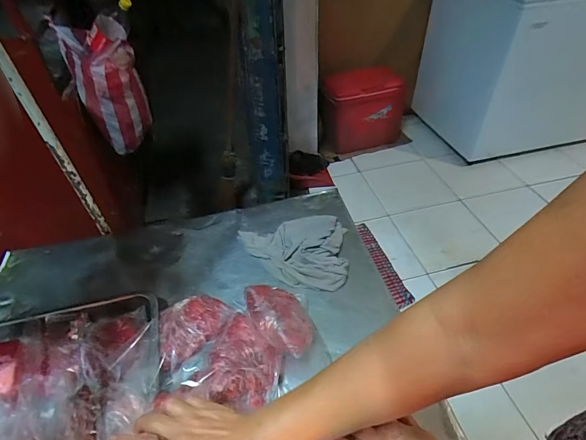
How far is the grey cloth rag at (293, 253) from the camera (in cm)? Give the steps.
Edge pixels: (238, 232), (345, 232)
Physical span ≈ 22.0 cm
Apparent span = 345 − 238 = 107 px
Focal length ≈ 360 px
Depth = focal length × physical span ÷ apparent span = 360 × 22.0 ÷ 107 = 74.0 cm
